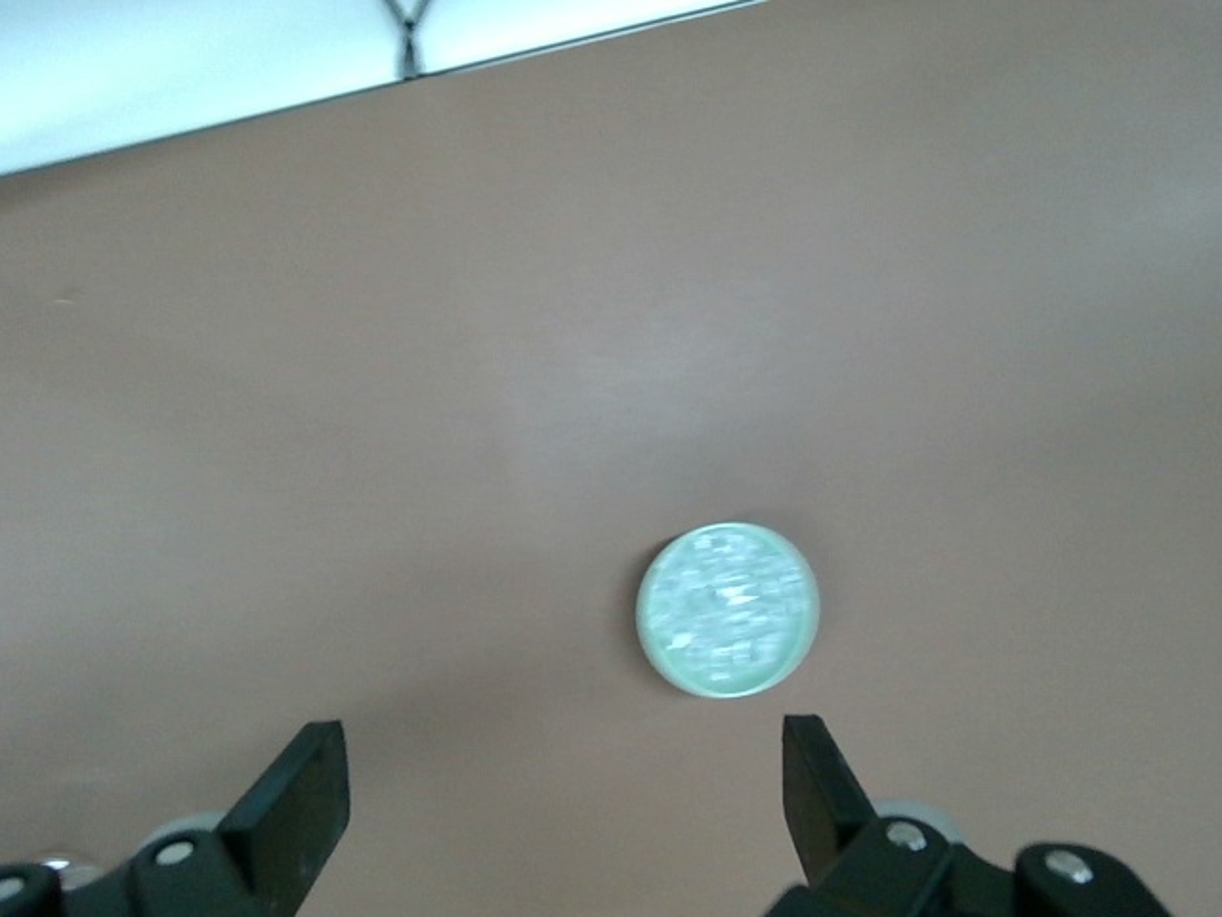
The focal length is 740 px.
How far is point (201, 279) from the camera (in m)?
0.58
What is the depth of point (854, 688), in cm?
63.2
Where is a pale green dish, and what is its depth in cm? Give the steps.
Position in the image: (728, 602)
Edges: (638, 611), (818, 611)
Apparent size = 818 - 638 = 180 px
Physical size ~ 14.0 cm
Depth = focal length * physical size / apparent size = 740 * 14.0 / 180 = 57.6 cm
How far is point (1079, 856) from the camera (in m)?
0.10
